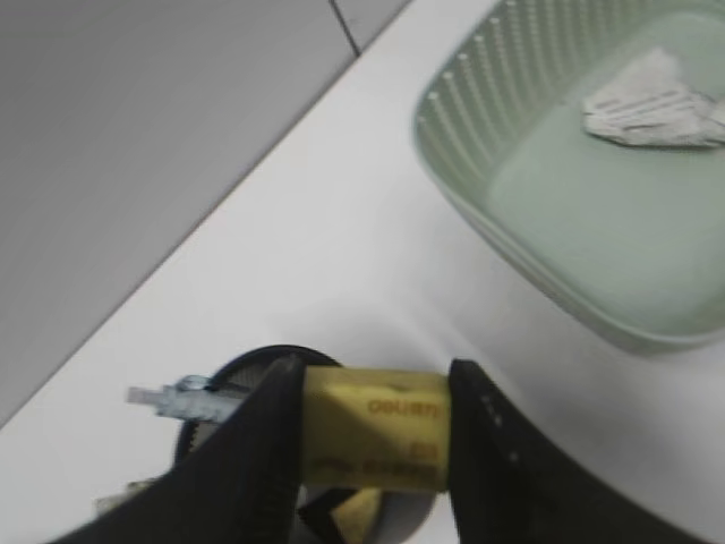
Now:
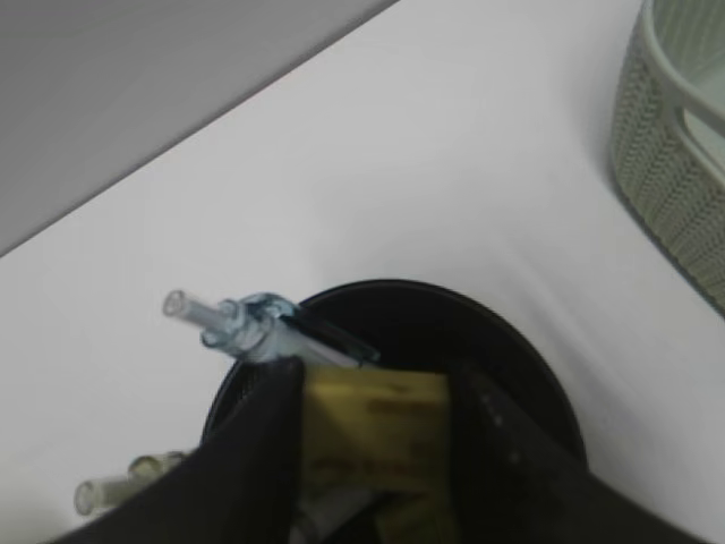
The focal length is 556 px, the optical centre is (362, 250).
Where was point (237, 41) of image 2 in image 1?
[203, 174]
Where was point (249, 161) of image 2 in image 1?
[230, 256]
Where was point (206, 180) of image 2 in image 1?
[201, 277]
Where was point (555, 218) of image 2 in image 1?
[453, 258]
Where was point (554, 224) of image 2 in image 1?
[452, 264]
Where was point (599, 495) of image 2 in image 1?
on the gripper
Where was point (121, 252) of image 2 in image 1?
[149, 341]
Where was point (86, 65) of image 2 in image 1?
[99, 220]
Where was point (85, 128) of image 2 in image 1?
[108, 260]
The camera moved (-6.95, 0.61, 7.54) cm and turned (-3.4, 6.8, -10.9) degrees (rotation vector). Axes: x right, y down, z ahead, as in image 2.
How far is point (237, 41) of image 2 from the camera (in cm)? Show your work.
Match in image 1: (203, 174)
Lens distortion: small
With the camera's turn undone = (203, 174) rotated by (3.4, -6.8, 10.9) degrees = (149, 100)
Parallax in x = 149 - 237 = -88 px
Pixels from centre = 149 - 362 = -213 px
Depth = (focal length · move right - pixels from centre · move ahead) / parallax = (556 · (-6.95) - (-213) · 7.54) / (-88) = (-3864.2 - (-1606.02)) / (-88) = -2258.18 / (-88) = 25.7 cm
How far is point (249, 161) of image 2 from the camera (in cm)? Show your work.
Match in image 1: (230, 256)
Lens distortion: small
With the camera's turn undone = (230, 256) rotated by (3.4, -6.8, 10.9) degrees = (162, 190)
Parallax in x = 162 - 249 = -87 px
Pixels from centre = 162 - 362 = -200 px
Depth = (focal length · move right - pixels from centre · move ahead) / parallax = (556 · (-6.95) - (-200) · 7.54) / (-87) = (-3864.2 - (-1508)) / (-87) = -2356.2 / (-87) = 27.1 cm
